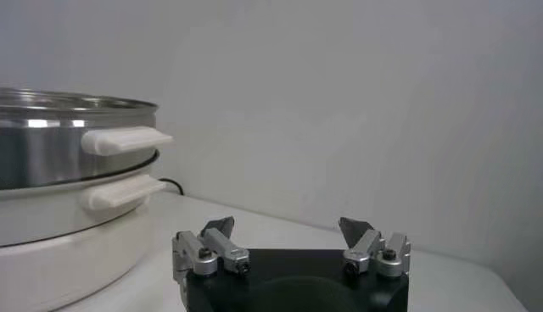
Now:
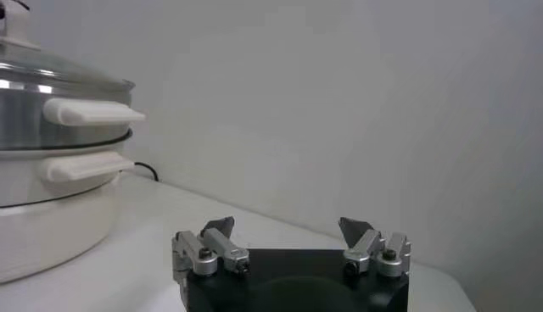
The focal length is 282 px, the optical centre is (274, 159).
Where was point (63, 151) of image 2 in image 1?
[100, 180]
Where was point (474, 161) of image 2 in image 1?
[505, 150]
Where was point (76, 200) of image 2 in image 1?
[115, 224]
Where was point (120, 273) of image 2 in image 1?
[162, 291]
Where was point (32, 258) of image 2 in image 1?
[81, 283]
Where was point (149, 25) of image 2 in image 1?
[163, 44]
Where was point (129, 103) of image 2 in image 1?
[154, 124]
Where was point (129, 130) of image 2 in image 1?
[156, 151]
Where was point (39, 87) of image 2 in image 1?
[73, 122]
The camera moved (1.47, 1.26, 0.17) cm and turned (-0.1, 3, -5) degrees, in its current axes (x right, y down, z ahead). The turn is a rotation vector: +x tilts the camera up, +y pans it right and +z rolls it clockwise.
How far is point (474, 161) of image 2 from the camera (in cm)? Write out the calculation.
Same point in image 1: (505, 150)
Lens distortion: small
Corrected for the turn = (505, 150) rotated by (0.1, -3, 5) degrees = (481, 169)
Parallax in y = 169 − 161 = 8 px, too small to triangulate
Estimated depth ≈ 46.8 cm
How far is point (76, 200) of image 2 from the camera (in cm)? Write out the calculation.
Same point in image 1: (115, 224)
Lens distortion: small
Corrected for the turn = (115, 224) rotated by (0.1, -3, 5) degrees = (90, 210)
Parallax in x = 90 − 76 = 14 px
Pixels from centre = 90 − 274 = -184 px
Depth = (focal length × move right − pixels from centre × move ahead) / parallax = (282 × 1.47 − (-184) × 0.17) / 14 = (414.54 − (-31.28)) / 14 = 445.82 / 14 = 31.8 cm
